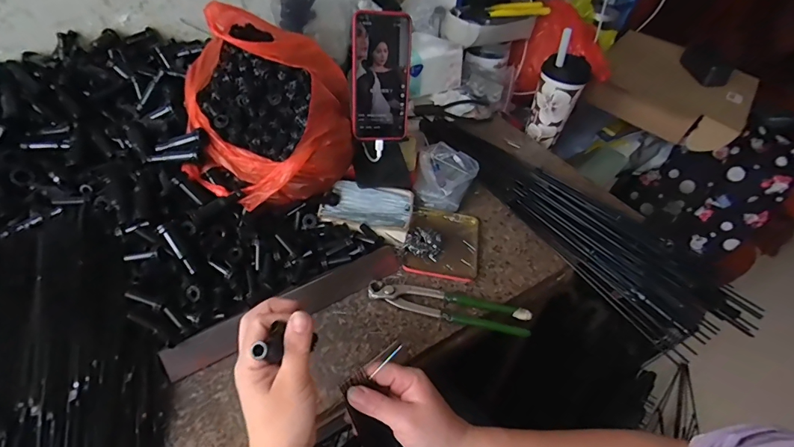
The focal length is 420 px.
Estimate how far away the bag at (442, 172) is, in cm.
65.8
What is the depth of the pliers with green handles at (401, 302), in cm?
51.8
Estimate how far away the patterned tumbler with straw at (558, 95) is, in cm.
79.5
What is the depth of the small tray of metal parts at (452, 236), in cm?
59.2
